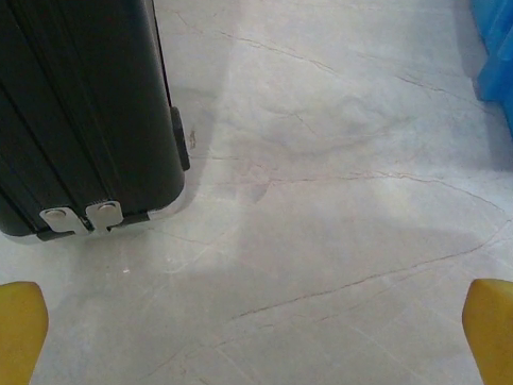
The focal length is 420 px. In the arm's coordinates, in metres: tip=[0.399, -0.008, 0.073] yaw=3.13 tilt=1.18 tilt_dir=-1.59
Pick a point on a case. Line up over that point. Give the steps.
Case: pixel (34, 50)
Spot straight below the gripper: (248, 368)
Offset right in the picture ~ -0.048 m
Offset up in the picture ~ 0.040 m
Picture right, in the arm's axes = (cos(yaw), sin(yaw)) = (cos(3.13), sin(3.13)) = (-1.000, 0.012)
Picture up, in the arm's axes = (-sin(yaw), cos(yaw)) = (-0.012, -1.000)
Move = offset right * picture right + offset up * picture up = -0.048 * (-1.000, 0.012) + 0.040 * (-0.012, -1.000) = (0.048, -0.041) m
Target = tip + move = (0.399, -0.008) + (0.048, -0.041) = (0.447, -0.049) m
Distance to move = sqrt(0.048**2 + (-0.041)**2) = 0.063 m
Lined up already (within 0.02 m)? 0.063 >= 0.02, so no
